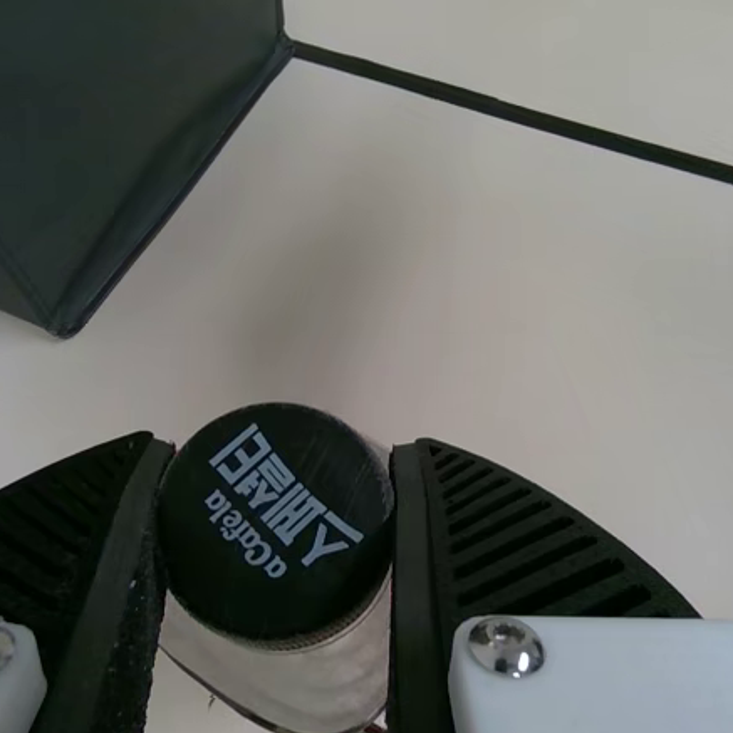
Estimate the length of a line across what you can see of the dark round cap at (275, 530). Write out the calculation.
Actual span ≈ 3.9 cm
Edges: (275, 403), (275, 641)
Span in the image = 641 − 403 = 238 px
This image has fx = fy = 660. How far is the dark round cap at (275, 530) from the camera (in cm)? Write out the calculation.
Distance from the camera = focal length × actual span ÷ span in the image = 660 × 3.9 ÷ 238 = 10.8 cm
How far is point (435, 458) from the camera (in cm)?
11.6
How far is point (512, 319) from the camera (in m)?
0.379
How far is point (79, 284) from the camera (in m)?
0.384
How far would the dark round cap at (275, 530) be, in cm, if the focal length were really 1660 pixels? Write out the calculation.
Distance from the camera = focal length × actual span ÷ span in the image = 1660 × 3.9 ÷ 238 = 27.2 cm
